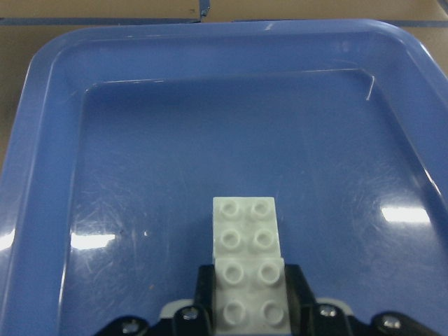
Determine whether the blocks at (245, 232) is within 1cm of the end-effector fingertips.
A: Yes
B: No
B
